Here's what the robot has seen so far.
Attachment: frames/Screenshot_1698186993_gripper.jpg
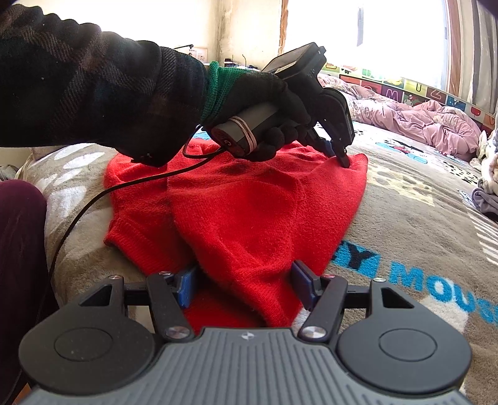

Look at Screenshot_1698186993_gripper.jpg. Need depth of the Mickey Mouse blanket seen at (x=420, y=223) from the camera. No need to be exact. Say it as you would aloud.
Twenty-two centimetres

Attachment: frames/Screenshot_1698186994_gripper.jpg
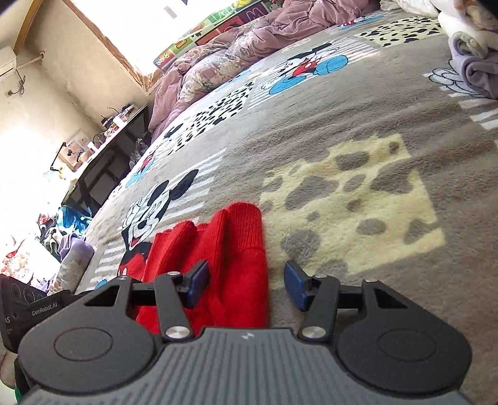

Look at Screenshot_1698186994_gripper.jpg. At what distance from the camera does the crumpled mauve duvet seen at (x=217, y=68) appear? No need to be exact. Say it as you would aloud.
One hundred five centimetres

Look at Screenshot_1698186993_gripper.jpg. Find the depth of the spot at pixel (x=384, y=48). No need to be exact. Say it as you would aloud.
One hundred twenty-three centimetres

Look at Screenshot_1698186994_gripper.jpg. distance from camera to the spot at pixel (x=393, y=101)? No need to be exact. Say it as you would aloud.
Nineteen centimetres

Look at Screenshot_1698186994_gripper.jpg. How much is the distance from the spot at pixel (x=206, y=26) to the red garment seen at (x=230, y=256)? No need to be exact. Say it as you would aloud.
One hundred fifty-eight centimetres

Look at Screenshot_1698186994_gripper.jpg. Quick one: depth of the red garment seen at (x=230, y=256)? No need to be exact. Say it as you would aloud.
Sixteen centimetres

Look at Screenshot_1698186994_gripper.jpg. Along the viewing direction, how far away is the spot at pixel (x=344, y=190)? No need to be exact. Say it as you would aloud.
Seventeen centimetres

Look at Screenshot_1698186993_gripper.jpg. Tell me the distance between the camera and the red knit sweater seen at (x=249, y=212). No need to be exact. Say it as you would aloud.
Nineteen centimetres

